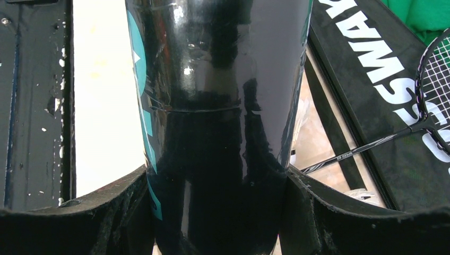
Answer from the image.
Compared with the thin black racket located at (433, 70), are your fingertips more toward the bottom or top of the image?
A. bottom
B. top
A. bottom
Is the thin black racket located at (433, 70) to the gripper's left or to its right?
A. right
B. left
A. right
